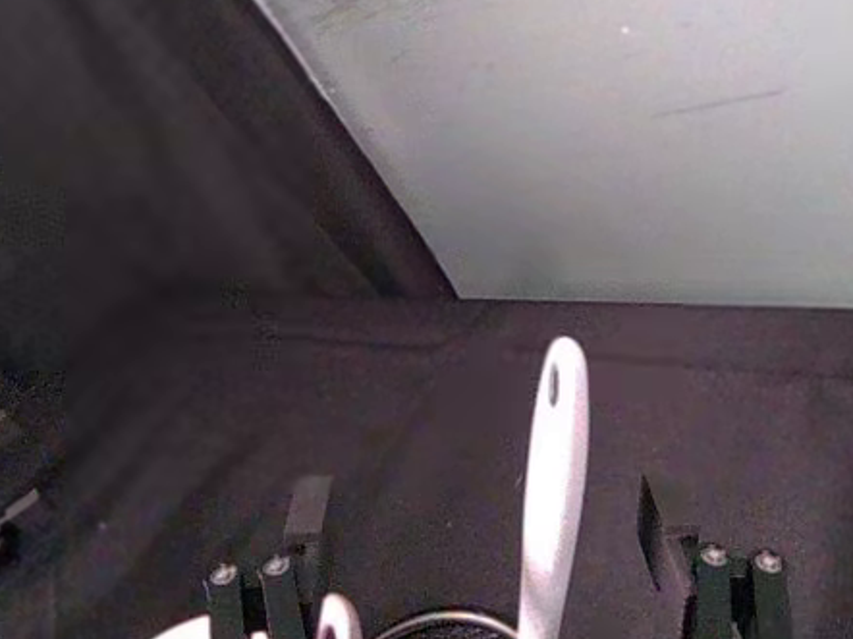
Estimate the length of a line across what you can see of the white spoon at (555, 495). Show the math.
Physical span ≈ 1.4 cm
Endpoints: (523, 492), (583, 498)
Span in pixels = √((583 − 523)² + (498 − 492)²) = 60 px
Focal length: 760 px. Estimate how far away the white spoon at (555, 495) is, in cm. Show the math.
Distance from the camera = focal length × physical span ÷ span in pixels = 760 × 1.4 ÷ 60 = 17.7 cm
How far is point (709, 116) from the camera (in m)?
0.68
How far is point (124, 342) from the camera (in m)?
0.82
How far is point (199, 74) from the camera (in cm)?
89.1
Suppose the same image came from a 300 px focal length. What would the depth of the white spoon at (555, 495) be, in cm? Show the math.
Distance from the camera = focal length × physical span ÷ span in pixels = 300 × 1.4 ÷ 60 = 7.0 cm
